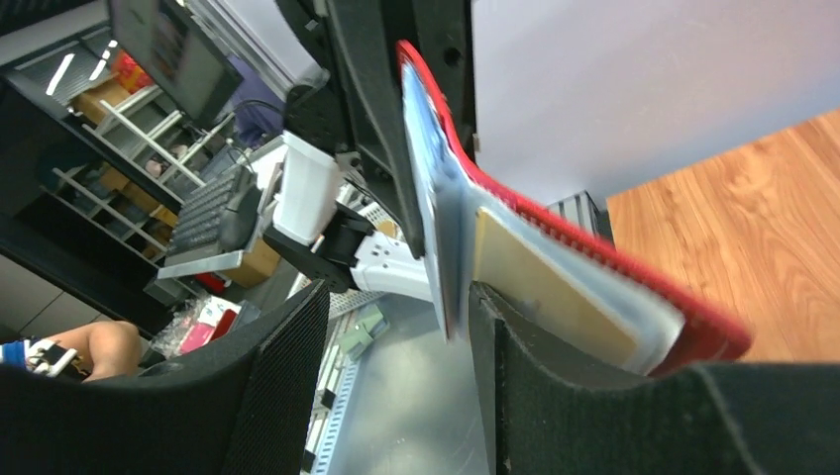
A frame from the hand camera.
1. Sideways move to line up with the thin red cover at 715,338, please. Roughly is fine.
7 cm right or so.
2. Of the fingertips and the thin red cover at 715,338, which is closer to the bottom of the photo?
The thin red cover at 715,338 is closer to the bottom edge than the fingertips.
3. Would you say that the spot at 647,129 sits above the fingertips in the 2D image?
Yes.
